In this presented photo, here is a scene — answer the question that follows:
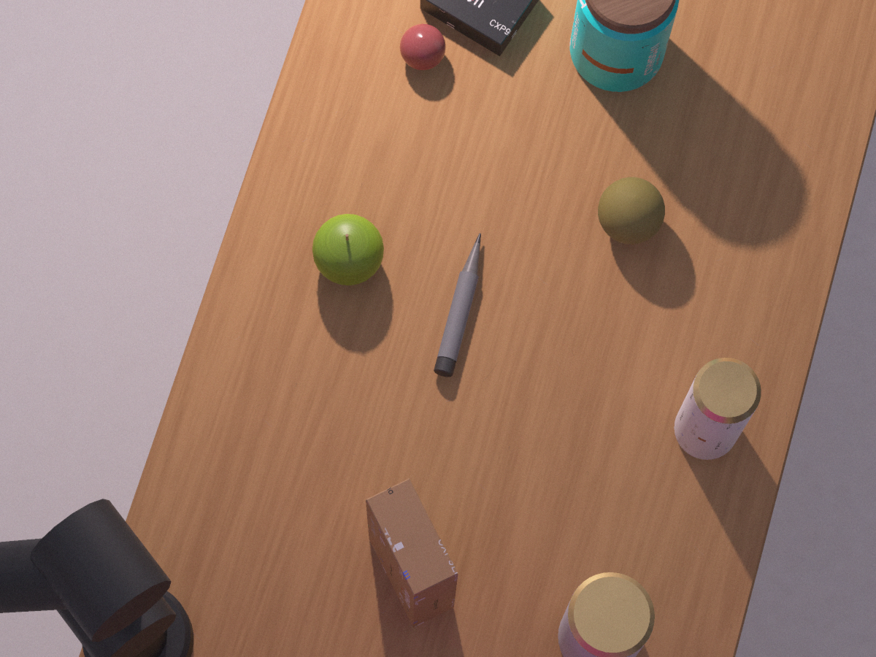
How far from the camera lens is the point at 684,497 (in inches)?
71.52

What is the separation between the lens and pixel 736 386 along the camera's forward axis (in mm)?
1705

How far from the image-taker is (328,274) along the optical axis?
183.1 centimetres

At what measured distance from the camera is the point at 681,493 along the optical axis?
1818 mm

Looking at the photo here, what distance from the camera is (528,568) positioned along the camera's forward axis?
70.79 inches

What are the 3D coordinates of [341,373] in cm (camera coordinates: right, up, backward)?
(-8.1, -3.8, -184.2)

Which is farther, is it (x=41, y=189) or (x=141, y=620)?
(x=41, y=189)

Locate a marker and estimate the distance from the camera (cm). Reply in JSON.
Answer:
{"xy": [458, 314], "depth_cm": 184.1}

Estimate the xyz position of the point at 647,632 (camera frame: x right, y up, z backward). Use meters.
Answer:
(0.159, -0.230, -1.664)

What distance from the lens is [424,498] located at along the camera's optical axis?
71.39 inches

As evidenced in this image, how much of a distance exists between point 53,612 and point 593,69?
98.9 centimetres

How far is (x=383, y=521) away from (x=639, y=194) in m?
0.378

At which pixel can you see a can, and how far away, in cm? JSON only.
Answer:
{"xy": [717, 408], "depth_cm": 170.0}

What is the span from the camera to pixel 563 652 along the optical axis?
5.770ft

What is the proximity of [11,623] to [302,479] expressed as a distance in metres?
0.787

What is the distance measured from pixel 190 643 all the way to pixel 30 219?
98.5 centimetres

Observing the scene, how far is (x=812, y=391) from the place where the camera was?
8.427 ft

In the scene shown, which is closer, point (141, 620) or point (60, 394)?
point (141, 620)

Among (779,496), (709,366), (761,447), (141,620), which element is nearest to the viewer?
(141,620)
